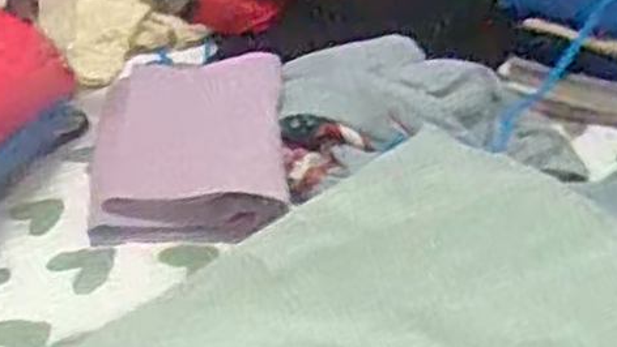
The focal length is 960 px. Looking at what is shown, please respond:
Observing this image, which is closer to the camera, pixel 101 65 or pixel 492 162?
pixel 492 162

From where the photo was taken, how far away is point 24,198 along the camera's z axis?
2.531ft

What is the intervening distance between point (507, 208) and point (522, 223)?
16 millimetres

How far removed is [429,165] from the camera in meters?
0.722

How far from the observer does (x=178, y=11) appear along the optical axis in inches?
38.97

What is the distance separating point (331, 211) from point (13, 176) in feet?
0.890

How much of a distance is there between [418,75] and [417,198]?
189 mm

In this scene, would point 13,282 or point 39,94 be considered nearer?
point 13,282

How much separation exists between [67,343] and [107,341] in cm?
2.7

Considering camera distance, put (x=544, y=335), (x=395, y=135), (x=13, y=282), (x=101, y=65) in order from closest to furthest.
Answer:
(x=544, y=335) < (x=13, y=282) < (x=395, y=135) < (x=101, y=65)

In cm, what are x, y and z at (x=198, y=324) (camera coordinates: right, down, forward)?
(-7.5, 10.2, 64.1)

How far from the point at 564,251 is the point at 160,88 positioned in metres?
0.399

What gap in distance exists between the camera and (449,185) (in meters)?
0.703

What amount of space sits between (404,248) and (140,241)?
20.6 centimetres

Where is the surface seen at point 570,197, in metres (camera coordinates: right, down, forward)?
(0.180, 0.016, 0.692)

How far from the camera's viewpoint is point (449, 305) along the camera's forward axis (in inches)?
25.21

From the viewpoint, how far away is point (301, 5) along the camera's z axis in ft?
3.397

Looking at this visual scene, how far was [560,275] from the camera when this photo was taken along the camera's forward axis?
649mm

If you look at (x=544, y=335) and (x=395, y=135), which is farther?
(x=395, y=135)

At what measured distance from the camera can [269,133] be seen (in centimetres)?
79.5

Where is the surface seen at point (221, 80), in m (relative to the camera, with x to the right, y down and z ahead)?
(-0.079, -0.084, 0.857)

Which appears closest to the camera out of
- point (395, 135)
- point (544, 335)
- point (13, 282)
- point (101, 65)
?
point (544, 335)

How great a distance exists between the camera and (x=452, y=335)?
625 mm
